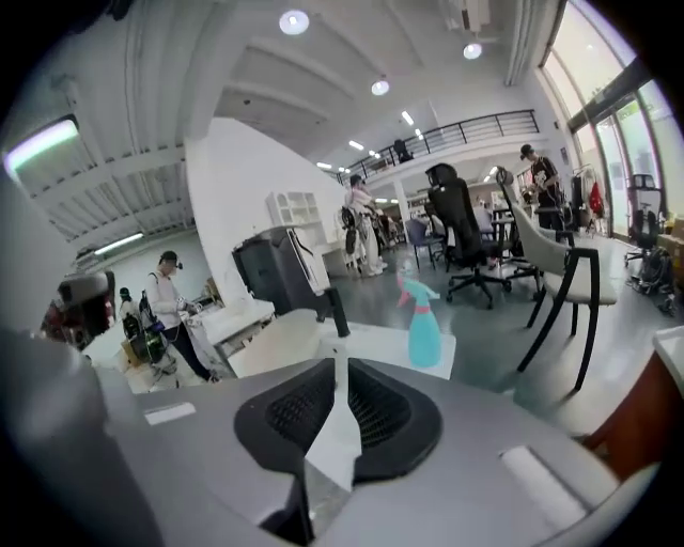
- depth reading for pixel x=273, y=316: 3.7ft.
- farther from lens, pixel x=291, y=285 or pixel x=452, y=325: Pixel x=291, y=285.
- distant one of pixel x=235, y=190, pixel x=340, y=194: Pixel x=340, y=194.
- farther of pixel x=274, y=168 and pixel x=448, y=161: Pixel x=448, y=161.
